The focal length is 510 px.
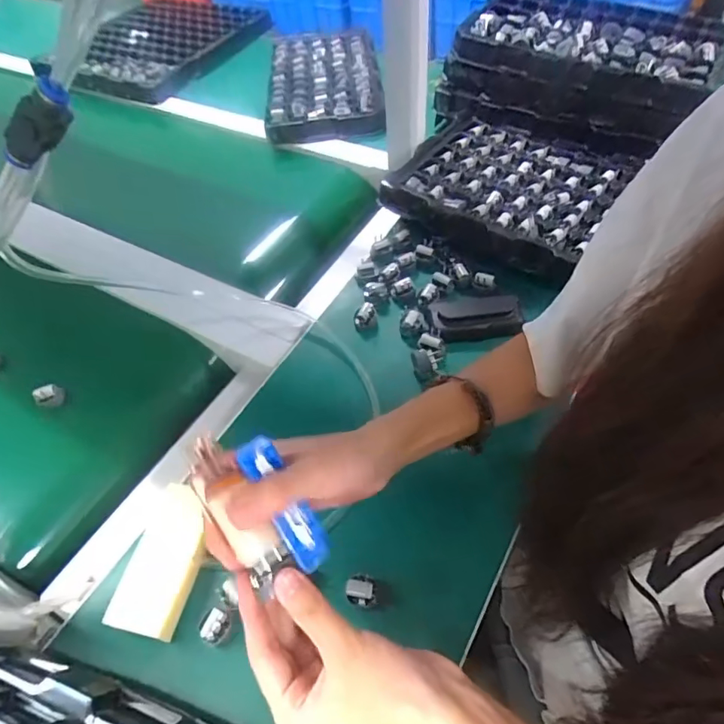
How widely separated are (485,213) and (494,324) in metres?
0.154

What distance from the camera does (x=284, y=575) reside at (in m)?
0.268

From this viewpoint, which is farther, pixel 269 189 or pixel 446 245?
pixel 269 189

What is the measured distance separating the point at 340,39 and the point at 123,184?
20.71 inches

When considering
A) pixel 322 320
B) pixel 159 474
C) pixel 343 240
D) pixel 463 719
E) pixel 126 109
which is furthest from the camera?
pixel 126 109

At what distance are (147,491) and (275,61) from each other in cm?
89.7

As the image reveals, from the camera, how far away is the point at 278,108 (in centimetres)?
88.3

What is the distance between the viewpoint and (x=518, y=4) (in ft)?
2.593

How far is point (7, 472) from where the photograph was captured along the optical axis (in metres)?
0.658

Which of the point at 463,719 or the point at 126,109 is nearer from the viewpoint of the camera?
the point at 463,719

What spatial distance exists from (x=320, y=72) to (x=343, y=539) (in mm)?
875

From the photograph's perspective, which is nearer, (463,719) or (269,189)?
(463,719)

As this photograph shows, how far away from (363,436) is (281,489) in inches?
3.01

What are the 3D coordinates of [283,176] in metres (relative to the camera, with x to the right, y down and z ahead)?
(-0.135, -0.318, 0.873)

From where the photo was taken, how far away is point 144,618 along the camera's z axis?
16.16 inches

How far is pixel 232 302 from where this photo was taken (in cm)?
61.8

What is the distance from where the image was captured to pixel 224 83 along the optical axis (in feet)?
3.721

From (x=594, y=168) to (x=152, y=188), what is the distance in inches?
30.27

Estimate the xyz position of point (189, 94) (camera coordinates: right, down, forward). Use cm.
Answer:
(-38.2, -59.1, 112.5)

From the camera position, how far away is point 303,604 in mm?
266

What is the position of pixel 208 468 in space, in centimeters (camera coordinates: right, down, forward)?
(-8.5, 5.9, 28.4)

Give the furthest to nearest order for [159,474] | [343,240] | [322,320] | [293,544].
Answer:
[343,240], [322,320], [159,474], [293,544]

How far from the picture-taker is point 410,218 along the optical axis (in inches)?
25.96
